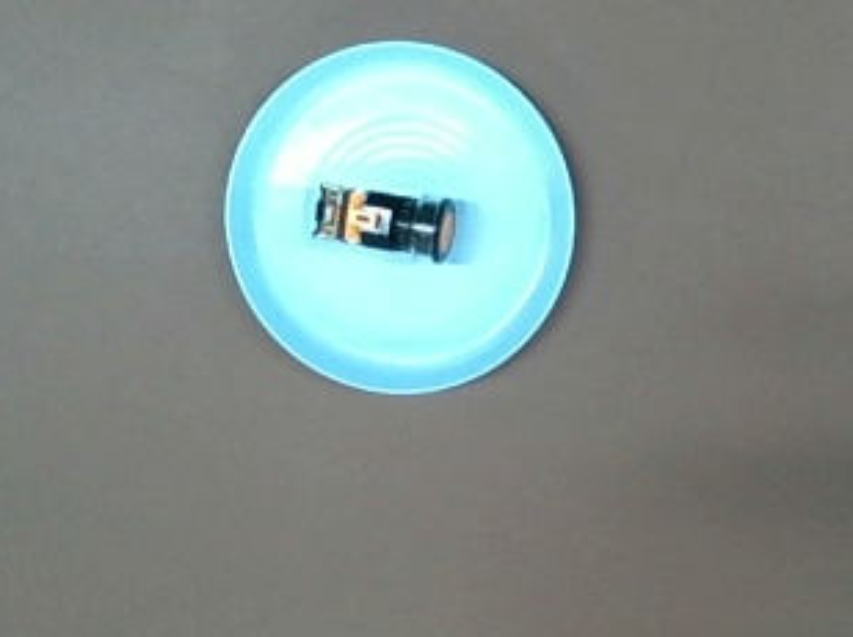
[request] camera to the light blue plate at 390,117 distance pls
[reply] The depth is 57.0 cm.
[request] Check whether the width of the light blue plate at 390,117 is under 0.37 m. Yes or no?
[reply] Yes.
